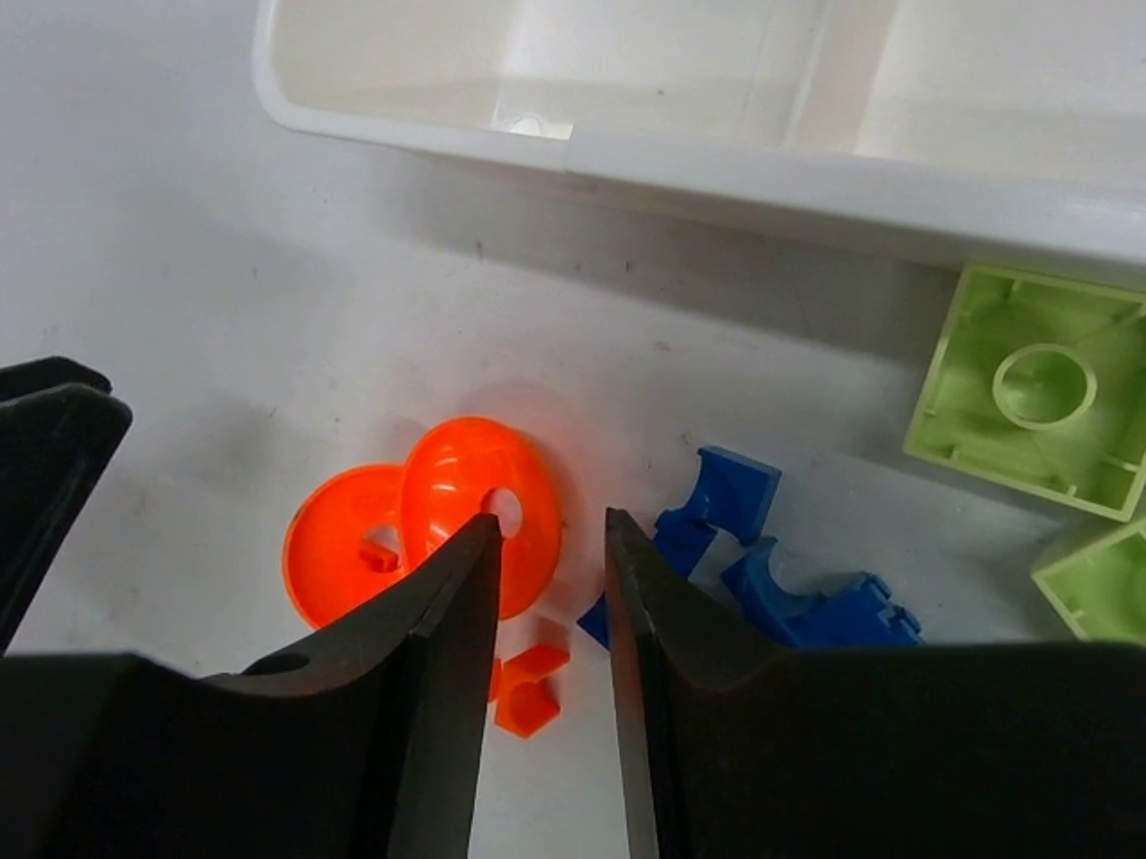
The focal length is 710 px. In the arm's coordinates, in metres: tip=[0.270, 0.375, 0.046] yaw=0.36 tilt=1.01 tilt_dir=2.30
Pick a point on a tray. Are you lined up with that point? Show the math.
Tray: at (717, 188)
Spot straight below the gripper: (598, 518)
Gap right in the image: about 0.052 m
Gap up in the image: about 0.047 m
Image right, in the arm's axes = (cos(yaw), sin(yaw)) = (cos(0.36), sin(0.36)) = (0.936, 0.352)
Image up, in the arm's axes = (-sin(yaw), cos(yaw)) = (-0.352, 0.936)
Move = gap right * image right + gap up * image up = 0.052 * (0.936, 0.352) + 0.047 * (-0.352, 0.936) = (0.032, 0.062) m
Goal = tip + move = (0.270, 0.375) + (0.032, 0.062) = (0.302, 0.437) m
Distance to move = sqrt(0.032^2 + 0.062^2) = 0.070 m
Lined up (within 0.02 m)? 0.070 >= 0.02, so no
